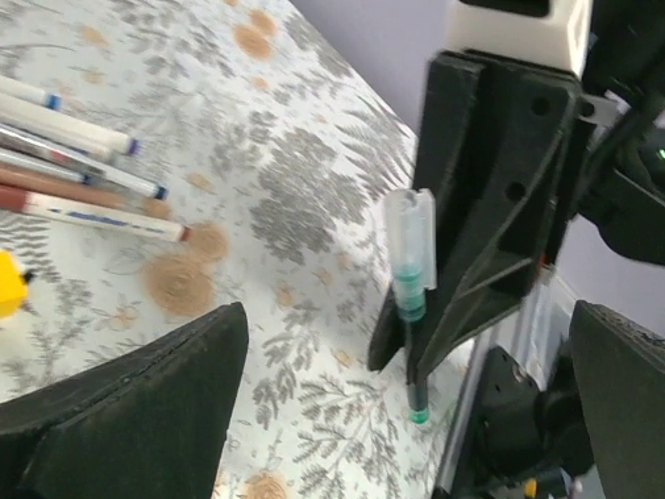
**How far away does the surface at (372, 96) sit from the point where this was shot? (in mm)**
641 mm

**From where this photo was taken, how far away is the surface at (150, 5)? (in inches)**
19 in

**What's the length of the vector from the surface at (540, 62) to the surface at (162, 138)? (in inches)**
12 in

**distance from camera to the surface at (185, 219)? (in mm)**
407 mm

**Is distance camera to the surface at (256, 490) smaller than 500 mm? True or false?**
True

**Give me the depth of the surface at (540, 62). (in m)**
0.21 m

